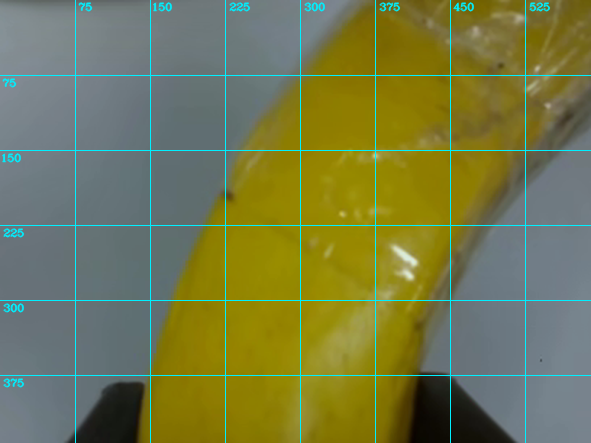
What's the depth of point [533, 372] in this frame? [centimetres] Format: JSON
{"value_cm": 29.7}
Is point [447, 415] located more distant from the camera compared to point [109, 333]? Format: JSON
{"value": false}
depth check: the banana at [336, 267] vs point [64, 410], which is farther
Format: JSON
{"value": "point [64, 410]"}
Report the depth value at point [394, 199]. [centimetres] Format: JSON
{"value_cm": 9.8}
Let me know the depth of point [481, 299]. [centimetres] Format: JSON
{"value_cm": 29.8}
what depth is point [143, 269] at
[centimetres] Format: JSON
{"value_cm": 31.5}
